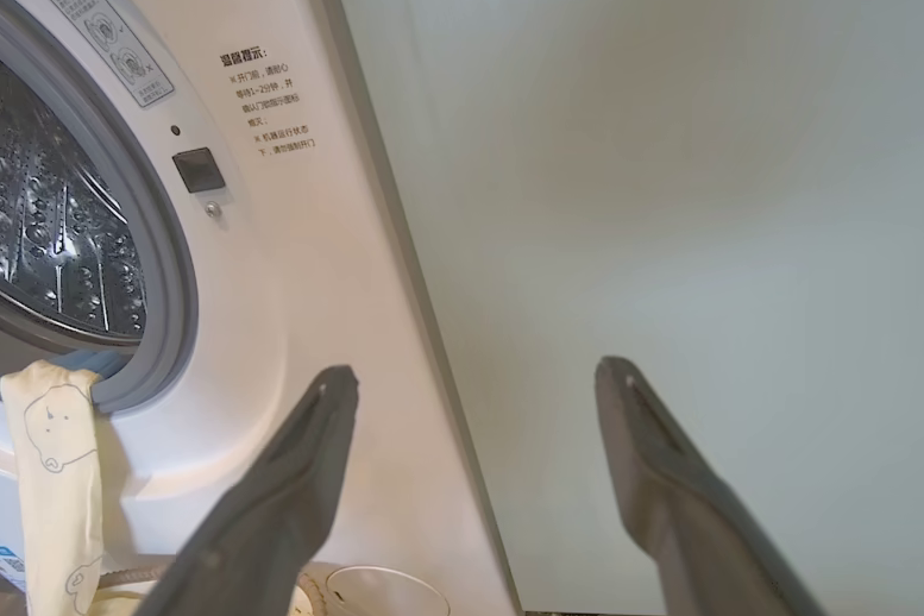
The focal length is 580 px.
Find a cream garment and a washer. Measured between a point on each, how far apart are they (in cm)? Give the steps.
Cream garment: at (49, 410), depth ≈ 45.8 cm
Washer: at (49, 152), depth ≈ 41.9 cm
Difference in the image plane ≈ 19.4 cm
Depth difference = 45.8 − 41.9 = 3.9 cm
Total distance = √(difference in the image plane² + depth difference²) = √(19.4² + 3.9²) = 19.8 cm
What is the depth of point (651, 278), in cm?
29.0
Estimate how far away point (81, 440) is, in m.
0.460
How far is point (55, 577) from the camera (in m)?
0.477
